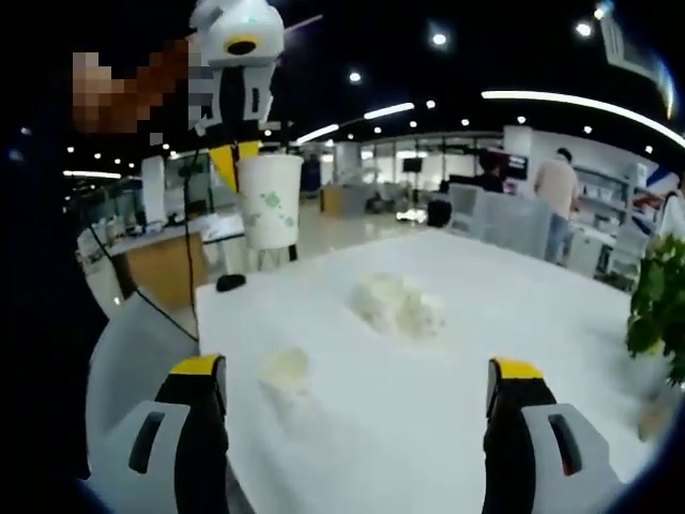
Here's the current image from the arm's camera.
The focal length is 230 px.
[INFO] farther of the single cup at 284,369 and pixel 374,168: Pixel 374,168.
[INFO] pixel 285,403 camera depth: 27 centimeters.
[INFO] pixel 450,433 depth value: 21 centimeters.
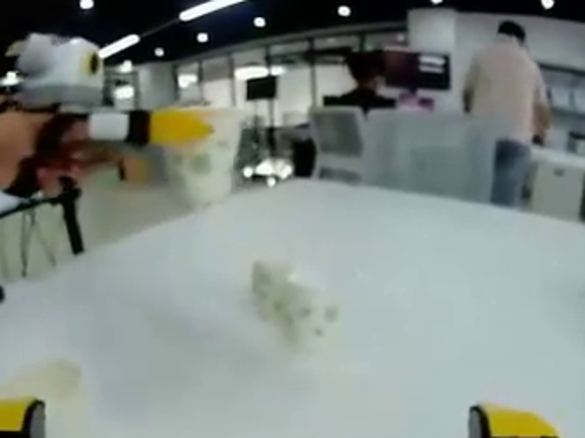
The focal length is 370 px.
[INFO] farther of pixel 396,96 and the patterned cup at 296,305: Pixel 396,96.
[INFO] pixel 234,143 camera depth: 30 centimeters.
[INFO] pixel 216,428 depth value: 27 centimeters.
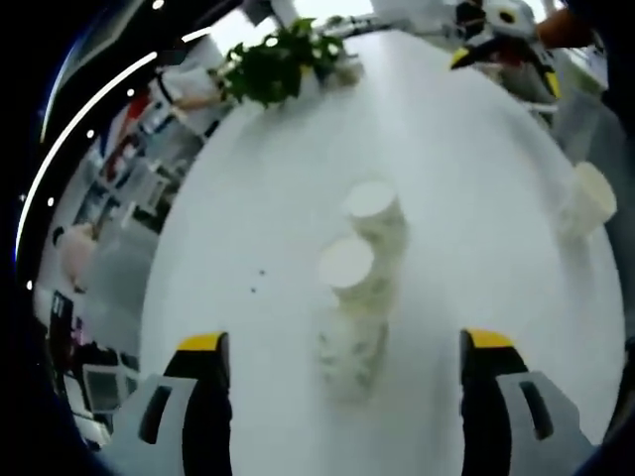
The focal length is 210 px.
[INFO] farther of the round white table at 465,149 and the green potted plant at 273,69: The green potted plant.
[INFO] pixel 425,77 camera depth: 42 centimeters.
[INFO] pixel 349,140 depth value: 38 centimeters.
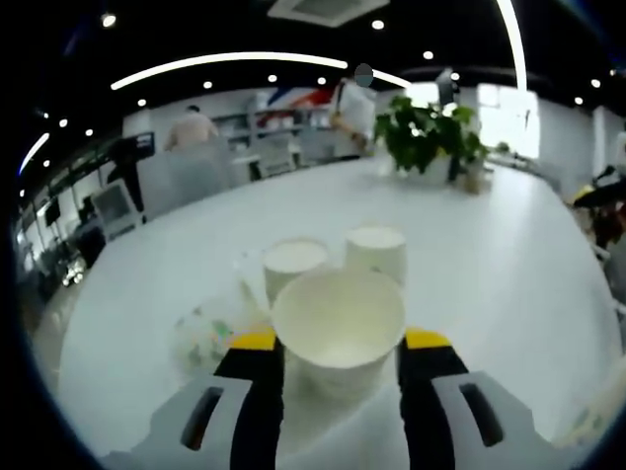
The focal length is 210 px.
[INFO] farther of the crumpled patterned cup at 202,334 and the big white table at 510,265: The big white table.
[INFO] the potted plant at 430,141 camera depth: 47 centimeters.
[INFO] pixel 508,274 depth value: 19 centimeters.
